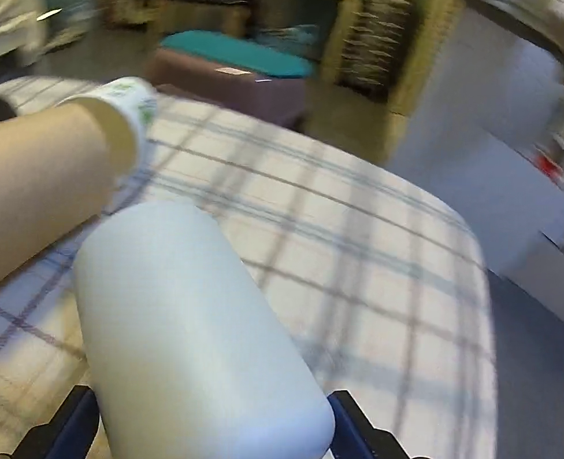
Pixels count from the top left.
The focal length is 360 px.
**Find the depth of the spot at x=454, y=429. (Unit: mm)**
From the lens, the spot at x=454, y=429 is about 165 mm away.

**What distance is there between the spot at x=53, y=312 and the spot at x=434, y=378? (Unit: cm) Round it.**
Measured point to point, the spot at x=53, y=312 and the spot at x=434, y=378 are 22 cm apart.

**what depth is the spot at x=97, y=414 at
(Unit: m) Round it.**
From where the picture was taken, the spot at x=97, y=414 is about 0.09 m away.

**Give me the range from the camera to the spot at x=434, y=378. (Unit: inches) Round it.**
Seen from the camera, the spot at x=434, y=378 lies at a depth of 7 in.

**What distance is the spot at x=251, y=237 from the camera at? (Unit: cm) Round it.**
The z-distance from the camera to the spot at x=251, y=237 is 22 cm.

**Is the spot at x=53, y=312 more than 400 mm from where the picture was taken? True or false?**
False.

